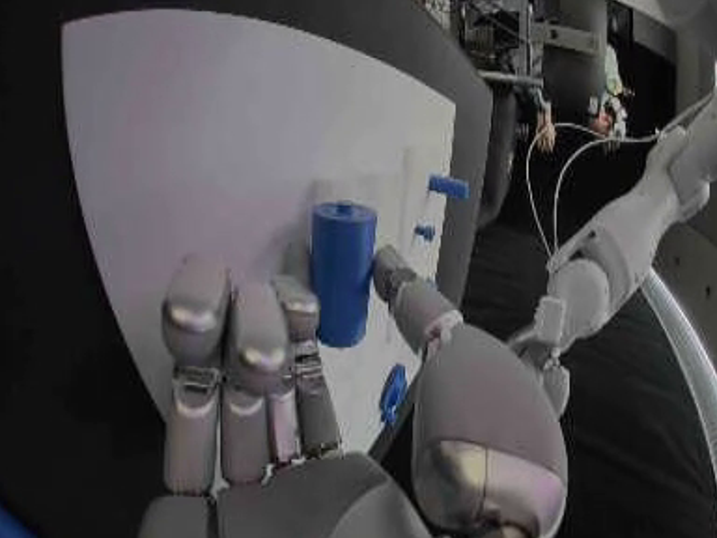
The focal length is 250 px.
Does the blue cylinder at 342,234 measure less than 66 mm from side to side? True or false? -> True.
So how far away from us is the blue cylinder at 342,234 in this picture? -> About 126 mm.
